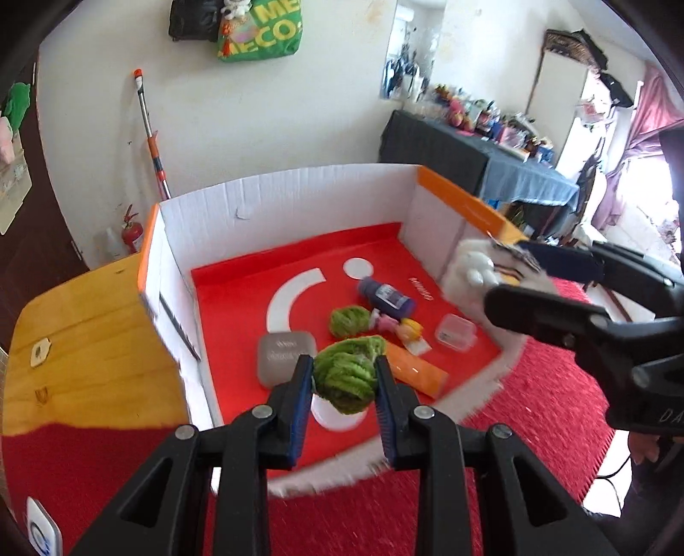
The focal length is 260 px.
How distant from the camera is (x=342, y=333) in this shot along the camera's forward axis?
0.223m

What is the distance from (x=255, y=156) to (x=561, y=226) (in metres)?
2.195

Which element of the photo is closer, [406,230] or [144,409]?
[144,409]

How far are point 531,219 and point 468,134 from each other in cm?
99.2

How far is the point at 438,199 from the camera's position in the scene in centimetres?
25.9

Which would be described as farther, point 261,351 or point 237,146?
point 237,146

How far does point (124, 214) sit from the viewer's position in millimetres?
933

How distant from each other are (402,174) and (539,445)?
1.062 ft

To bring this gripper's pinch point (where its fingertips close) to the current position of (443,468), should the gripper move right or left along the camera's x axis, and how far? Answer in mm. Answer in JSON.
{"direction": "right", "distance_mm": 26}

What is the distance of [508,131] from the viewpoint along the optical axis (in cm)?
106.6

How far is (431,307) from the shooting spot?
267 mm

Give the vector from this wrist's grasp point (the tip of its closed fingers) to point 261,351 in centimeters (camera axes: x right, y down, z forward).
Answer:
(-6.3, 0.8, 6.3)

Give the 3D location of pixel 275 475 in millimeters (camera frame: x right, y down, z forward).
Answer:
(-46, 123, 146)

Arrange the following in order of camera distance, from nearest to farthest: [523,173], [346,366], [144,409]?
1. [346,366]
2. [144,409]
3. [523,173]

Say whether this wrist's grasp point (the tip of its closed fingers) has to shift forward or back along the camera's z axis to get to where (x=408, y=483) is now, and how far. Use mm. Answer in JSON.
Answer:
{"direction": "forward", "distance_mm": 25}

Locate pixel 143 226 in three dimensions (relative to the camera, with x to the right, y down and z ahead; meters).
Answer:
(-1.038, -0.364, 1.043)

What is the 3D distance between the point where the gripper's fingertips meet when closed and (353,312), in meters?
0.101

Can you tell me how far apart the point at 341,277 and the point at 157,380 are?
8.52 inches

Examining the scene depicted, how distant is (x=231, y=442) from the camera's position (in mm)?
61

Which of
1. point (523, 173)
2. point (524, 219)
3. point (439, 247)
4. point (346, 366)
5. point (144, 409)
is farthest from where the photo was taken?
point (524, 219)

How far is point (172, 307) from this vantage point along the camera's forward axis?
0.172 meters

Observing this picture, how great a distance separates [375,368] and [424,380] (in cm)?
11.3

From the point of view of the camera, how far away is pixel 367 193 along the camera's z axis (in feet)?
0.886

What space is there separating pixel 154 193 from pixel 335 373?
1.350 m

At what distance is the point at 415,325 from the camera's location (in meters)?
0.227

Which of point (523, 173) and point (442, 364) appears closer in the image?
point (442, 364)

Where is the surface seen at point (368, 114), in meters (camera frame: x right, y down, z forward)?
(0.133, -0.935, 1.107)
